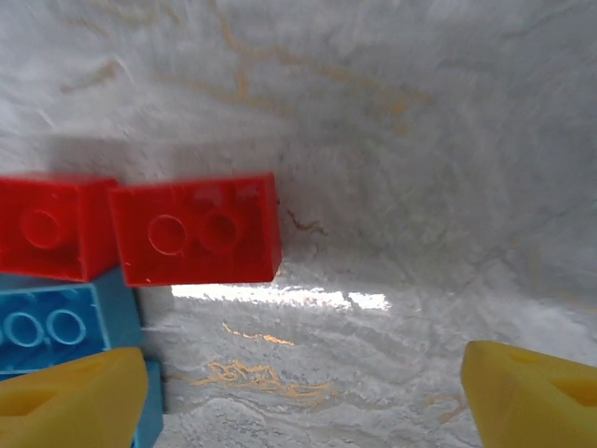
need to line the fingers up with the blue brick at pixel <56, 327>, which way, left or right?
left
Robot self-check: advance 2 inches in gripper direction; still short of the oblong red brick at pixel <196, 229>? (yes/no)
no
From the tips of the fingers, how far forward along the approach axis is the blue brick at pixel <56, 327>? [inches]
1.1
